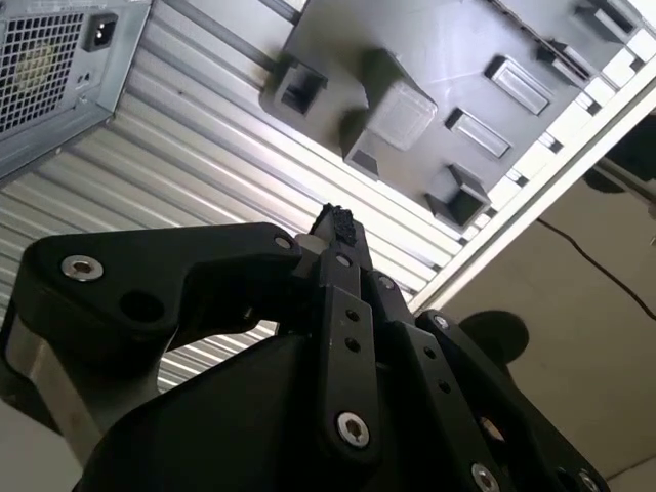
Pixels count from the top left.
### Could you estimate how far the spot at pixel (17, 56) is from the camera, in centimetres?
20.5cm

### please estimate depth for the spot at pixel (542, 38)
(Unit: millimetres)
294mm

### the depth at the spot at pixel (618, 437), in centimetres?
197.4cm

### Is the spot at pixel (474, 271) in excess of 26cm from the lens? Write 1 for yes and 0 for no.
1

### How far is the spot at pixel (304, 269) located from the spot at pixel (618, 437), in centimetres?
253.1cm

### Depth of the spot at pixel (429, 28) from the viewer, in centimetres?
29.7cm

